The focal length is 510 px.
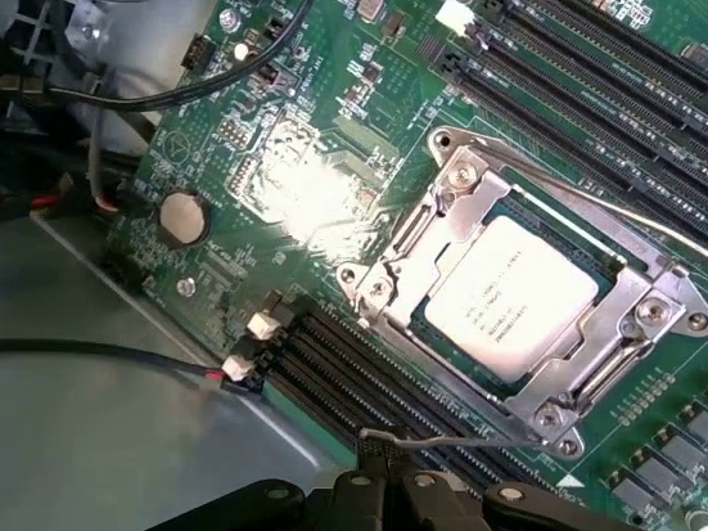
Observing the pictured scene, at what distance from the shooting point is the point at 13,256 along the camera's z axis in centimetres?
18.4

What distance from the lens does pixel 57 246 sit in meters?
0.205

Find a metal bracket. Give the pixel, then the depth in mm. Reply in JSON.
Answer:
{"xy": [632, 314], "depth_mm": 150}

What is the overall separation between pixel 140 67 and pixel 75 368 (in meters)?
0.125

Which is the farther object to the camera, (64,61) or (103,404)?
(64,61)

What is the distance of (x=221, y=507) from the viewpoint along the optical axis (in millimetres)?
91

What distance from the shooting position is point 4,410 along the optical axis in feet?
0.434

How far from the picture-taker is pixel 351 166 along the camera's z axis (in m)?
0.174

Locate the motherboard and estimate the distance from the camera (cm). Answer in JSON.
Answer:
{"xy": [318, 192], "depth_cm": 17.9}

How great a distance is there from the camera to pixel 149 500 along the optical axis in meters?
0.135

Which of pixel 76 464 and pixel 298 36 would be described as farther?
pixel 298 36

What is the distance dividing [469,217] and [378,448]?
0.243 feet

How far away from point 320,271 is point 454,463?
0.082 m

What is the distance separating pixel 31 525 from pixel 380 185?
0.135 meters

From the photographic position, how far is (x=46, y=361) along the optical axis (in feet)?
0.506

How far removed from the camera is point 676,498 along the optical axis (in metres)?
0.156

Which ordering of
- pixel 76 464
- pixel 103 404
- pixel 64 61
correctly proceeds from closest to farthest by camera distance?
pixel 76 464, pixel 103 404, pixel 64 61

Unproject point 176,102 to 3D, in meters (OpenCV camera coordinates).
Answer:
(-0.056, -0.051, 0.160)

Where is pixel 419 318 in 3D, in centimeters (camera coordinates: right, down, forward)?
(2.2, 1.8, 17.0)

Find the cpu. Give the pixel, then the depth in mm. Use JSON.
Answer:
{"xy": [510, 295], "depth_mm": 156}
